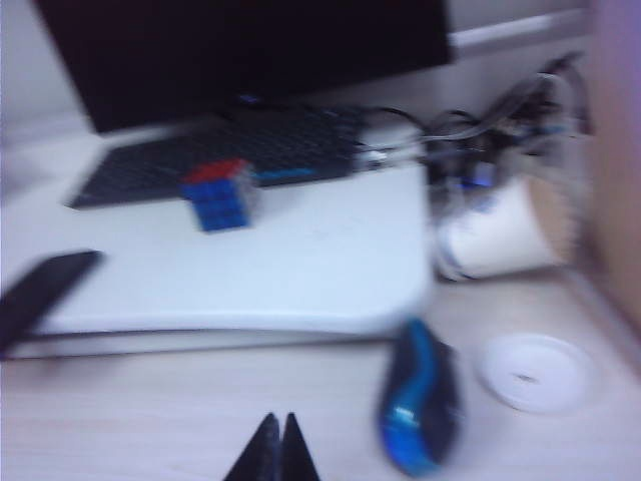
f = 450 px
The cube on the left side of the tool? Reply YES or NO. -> YES
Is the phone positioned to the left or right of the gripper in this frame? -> left
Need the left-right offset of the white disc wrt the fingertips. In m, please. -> 0.146 metres to the right
